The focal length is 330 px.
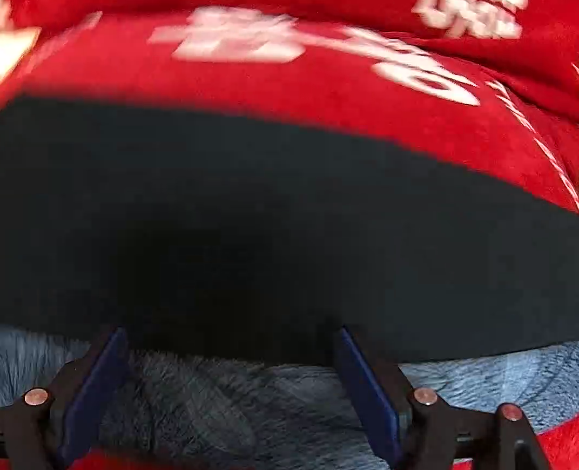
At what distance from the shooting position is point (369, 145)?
0.654 ft

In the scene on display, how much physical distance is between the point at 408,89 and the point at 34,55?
1.533 feet

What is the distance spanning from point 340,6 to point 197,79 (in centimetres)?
25.7

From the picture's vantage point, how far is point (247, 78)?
247 mm

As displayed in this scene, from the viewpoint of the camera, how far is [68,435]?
5.3 centimetres

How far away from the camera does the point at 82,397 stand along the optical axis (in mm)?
65

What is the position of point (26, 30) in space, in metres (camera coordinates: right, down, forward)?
(-0.405, -0.346, 0.334)

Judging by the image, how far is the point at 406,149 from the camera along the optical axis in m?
0.21

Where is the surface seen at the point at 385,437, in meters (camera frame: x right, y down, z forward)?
(0.027, 0.051, 0.071)

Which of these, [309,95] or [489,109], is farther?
[489,109]

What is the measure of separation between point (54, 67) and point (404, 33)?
0.45 meters

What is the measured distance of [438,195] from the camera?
19.0 centimetres

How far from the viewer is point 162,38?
11.98 inches

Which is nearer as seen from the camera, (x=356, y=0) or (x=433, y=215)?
(x=433, y=215)

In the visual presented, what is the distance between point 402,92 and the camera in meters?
0.27

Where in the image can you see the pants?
[238, 220]

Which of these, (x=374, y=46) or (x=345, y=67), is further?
(x=374, y=46)

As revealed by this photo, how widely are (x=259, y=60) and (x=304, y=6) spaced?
0.577 ft
